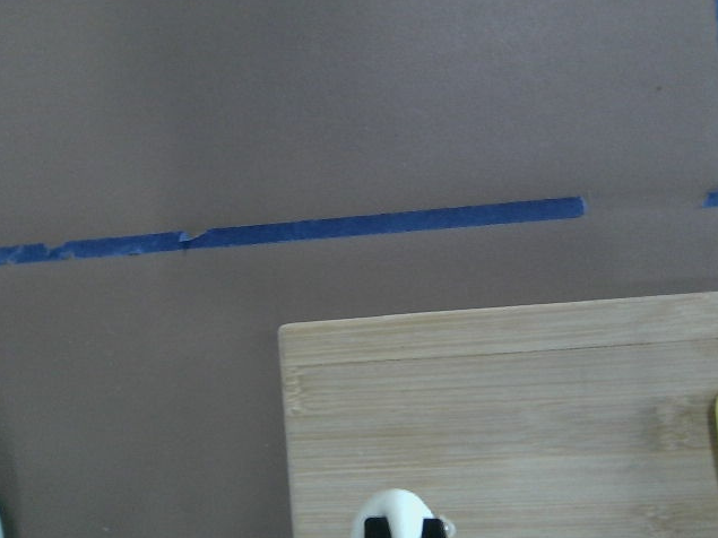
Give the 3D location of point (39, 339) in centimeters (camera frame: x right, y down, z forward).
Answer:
(-17.2, 3.8, 28.2)

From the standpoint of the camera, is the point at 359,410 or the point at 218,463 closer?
the point at 359,410

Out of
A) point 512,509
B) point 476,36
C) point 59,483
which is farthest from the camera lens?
point 59,483

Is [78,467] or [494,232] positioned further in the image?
[78,467]

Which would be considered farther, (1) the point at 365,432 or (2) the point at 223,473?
(2) the point at 223,473

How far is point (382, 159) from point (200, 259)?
10.7 cm

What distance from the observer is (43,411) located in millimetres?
280

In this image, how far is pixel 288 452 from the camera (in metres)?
0.244

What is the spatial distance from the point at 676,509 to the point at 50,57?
38.1 centimetres

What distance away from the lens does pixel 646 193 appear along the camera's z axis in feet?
0.803

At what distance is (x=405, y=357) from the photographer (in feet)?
0.783

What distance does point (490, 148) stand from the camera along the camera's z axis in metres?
0.254

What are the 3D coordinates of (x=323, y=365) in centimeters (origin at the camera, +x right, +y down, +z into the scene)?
(-1.6, 4.5, 24.4)

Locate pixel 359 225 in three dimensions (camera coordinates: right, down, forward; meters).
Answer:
(0.000, -0.022, 0.261)

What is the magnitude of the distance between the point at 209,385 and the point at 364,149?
0.472 ft

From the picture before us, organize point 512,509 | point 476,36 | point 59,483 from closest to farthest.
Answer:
point 512,509
point 476,36
point 59,483

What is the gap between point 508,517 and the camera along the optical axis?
231mm

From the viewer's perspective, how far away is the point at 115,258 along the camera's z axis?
27.7 cm

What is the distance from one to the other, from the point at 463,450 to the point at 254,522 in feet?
0.370

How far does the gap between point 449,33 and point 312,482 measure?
22.6 centimetres

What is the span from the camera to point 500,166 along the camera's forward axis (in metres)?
0.254

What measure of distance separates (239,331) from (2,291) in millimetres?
136

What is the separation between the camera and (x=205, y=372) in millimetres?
269
